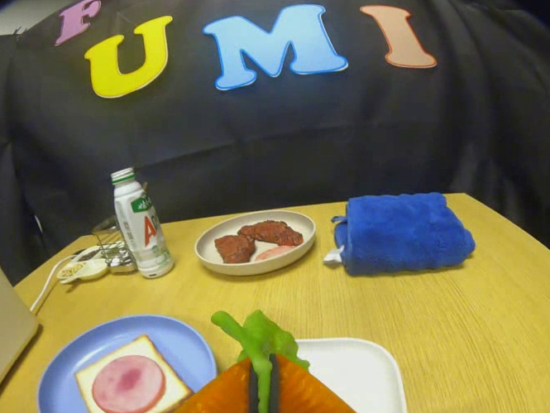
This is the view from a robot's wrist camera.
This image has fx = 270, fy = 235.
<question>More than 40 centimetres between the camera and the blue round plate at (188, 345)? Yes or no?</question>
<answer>no</answer>
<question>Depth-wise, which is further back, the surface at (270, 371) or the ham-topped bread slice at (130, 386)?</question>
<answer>the ham-topped bread slice at (130, 386)</answer>
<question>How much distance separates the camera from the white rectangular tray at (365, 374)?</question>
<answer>16.1 centimetres</answer>
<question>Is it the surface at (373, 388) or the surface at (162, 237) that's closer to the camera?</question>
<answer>the surface at (373, 388)</answer>
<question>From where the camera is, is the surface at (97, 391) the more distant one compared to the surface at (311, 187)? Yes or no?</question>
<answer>no</answer>
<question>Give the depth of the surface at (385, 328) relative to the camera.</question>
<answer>22.2 centimetres</answer>
